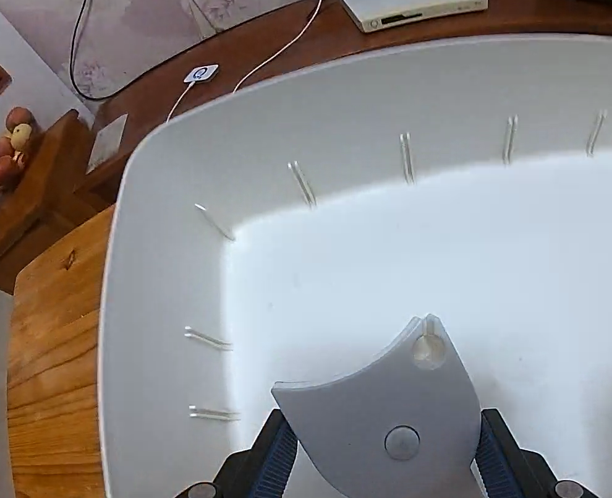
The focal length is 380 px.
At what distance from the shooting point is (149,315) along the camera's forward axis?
14.8 centimetres

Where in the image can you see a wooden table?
(47,351)

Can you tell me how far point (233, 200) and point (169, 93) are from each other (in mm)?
883

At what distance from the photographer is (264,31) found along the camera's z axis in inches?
36.17

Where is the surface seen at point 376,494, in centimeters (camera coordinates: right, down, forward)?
(1.7, 6.4, 8.4)

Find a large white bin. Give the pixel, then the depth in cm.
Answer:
(171, 166), 17.5 cm

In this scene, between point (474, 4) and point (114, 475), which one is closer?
point (114, 475)

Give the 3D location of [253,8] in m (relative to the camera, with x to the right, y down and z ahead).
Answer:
(-0.189, -0.718, 0.964)

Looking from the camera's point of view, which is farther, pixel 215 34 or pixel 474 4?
pixel 215 34

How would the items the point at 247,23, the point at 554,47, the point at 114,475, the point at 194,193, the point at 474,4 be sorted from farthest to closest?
the point at 247,23 → the point at 474,4 → the point at 194,193 → the point at 554,47 → the point at 114,475

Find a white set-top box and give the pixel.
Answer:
(411, 3)

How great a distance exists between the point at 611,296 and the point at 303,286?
0.525 feet

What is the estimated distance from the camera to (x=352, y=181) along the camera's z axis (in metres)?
0.207

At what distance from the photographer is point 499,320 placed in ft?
0.517

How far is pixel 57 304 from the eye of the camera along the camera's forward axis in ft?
0.889

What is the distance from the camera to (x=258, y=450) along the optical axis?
85 mm

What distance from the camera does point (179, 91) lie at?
2.970ft

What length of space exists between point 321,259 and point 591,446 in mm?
164

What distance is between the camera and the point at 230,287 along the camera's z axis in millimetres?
211

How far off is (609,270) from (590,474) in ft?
0.341
